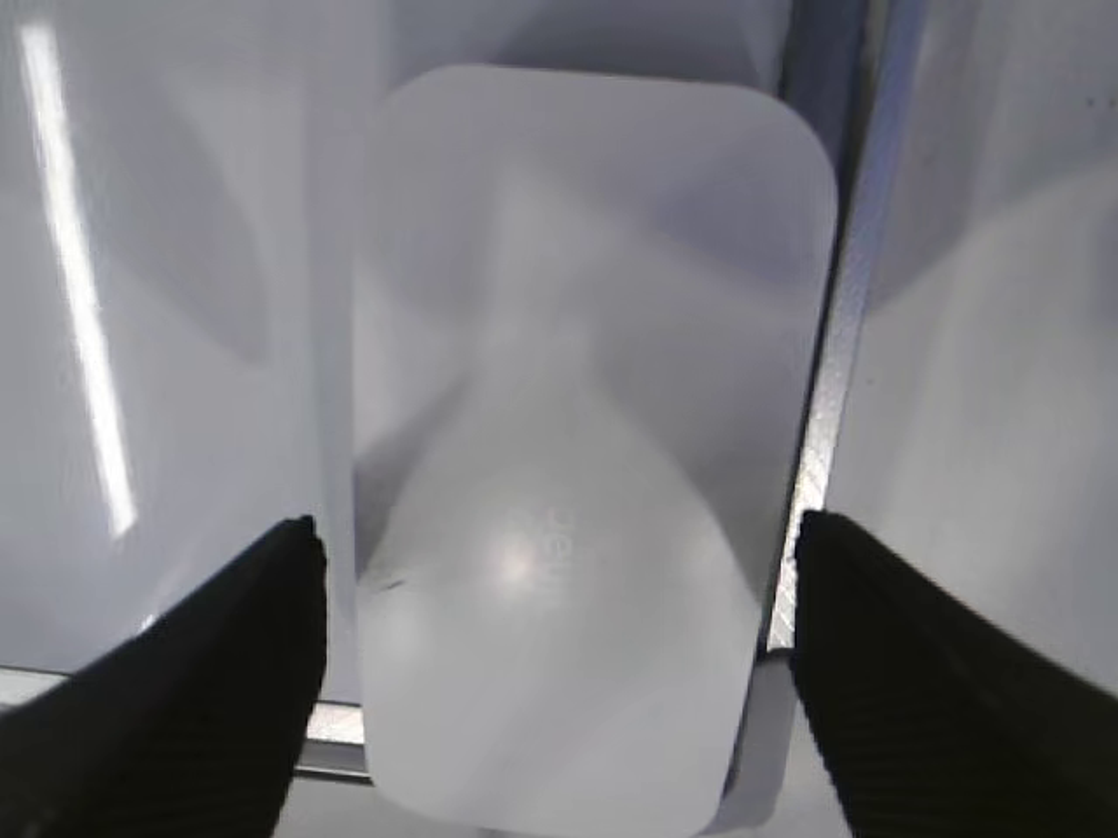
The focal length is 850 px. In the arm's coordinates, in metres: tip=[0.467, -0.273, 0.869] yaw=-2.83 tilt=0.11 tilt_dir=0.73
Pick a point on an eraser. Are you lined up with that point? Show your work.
Eraser: at (586, 439)
Spot straight below the gripper: (558, 538)
Error right in the picture: about 0.003 m
Error up in the picture: about 0.016 m
Picture right, in the arm's axes = (cos(yaw), sin(yaw)) = (cos(-2.83), sin(-2.83)) = (-0.952, -0.307)
Picture up, in the arm's axes = (-sin(yaw), cos(yaw)) = (0.307, -0.952)
Move = error right * picture right + error up * picture up = 0.003 * (-0.952, -0.307) + 0.016 * (0.307, -0.952) = (0.002, -0.016) m
New position = tip + move = (0.467, -0.273) + (0.002, -0.016) = (0.469, -0.289) m
Length of the move = sqrt(0.002^2 + (-0.016)^2) = 0.016 m
Lined up (within 0.02 m)? 0.016 < 0.02, so yes
